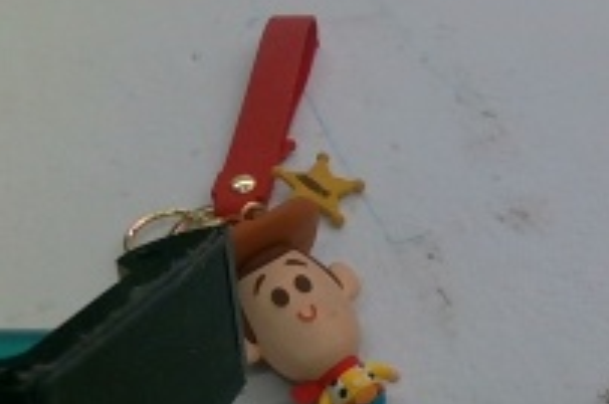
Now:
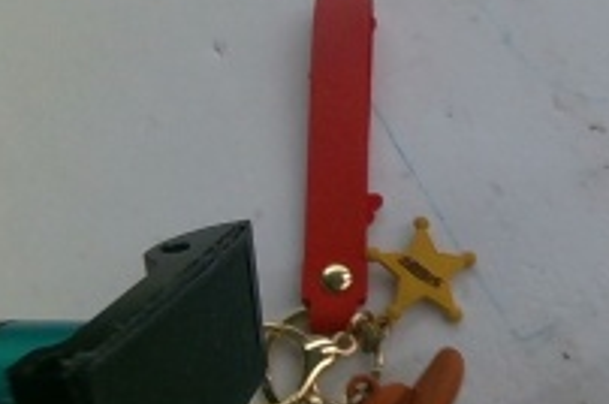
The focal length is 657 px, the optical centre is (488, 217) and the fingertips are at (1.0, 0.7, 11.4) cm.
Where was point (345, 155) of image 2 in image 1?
[270, 114]
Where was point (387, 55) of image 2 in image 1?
[323, 64]
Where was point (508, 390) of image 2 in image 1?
[373, 275]
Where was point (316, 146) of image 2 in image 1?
[248, 104]
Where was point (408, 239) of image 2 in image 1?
[309, 166]
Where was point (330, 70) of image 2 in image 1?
[269, 62]
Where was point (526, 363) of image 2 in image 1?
[394, 258]
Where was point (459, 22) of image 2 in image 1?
[387, 49]
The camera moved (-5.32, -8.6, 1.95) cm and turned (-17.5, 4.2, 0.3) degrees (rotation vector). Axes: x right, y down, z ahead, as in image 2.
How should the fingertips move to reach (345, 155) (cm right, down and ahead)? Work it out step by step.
In image 1: (270, 114)
Lens distortion: small
Without the rotation = (270, 114) rotated by (17.5, -4.2, -0.3) degrees = (187, -115)
Disparity in y = -115 - 155 = -270 px
Pixels from centre = -115 - 217 = -332 px
Depth = (focal length * move down - pixels from centre * move ahead) / disparity = (657 * (-8.6) - (-332) * 1.95) / (-270) = (-5650.2 - (-647.4)) / (-270) = -5002.8 / (-270) = 18.5 cm
Right of the camera = (x - centre x) * depth / focal length = (345 - 488) * 18.5 / 657 = -4.0 cm
Down from the camera = (y - centre y) * depth / focal length = (155 - 217) * 18.5 / 657 = -1.7 cm
Offset = (right, down, depth) - fingertips = (-4.0, -1.7, 18.5) - (1.0, 0.7, 11.4) = (-5.0, -2.4, 7.1) cm
Between the fingers? no
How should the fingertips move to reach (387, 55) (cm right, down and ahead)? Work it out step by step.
In image 1: (323, 64)
Lens distortion: small
Without the rotation = (323, 64) rotated by (17.5, -4.2, -0.3) degrees = (243, -177)
Disparity in y = -177 - 55 = -232 px
Pixels from centre = -177 - 217 = -394 px
Depth = (focal length * move down - pixels from centre * move ahead) / disparity = (657 * (-8.6) - (-394) * 1.95) / (-232) = (-5650.2 - (-768.3)) / (-232) = -4881.9 / (-232) = 21.0 cm
Right of the camera = (x - centre x) * depth / focal length = (387 - 488) * 21.0 / 657 = -3.2 cm
Down from the camera = (y - centre y) * depth / focal length = (55 - 217) * 21.0 / 657 = -5.2 cm
Offset = (right, down, depth) - fingertips = (-3.2, -5.2, 21.0) - (1.0, 0.7, 11.4) = (-4.2, -5.9, 9.6) cm
Between the fingers? no
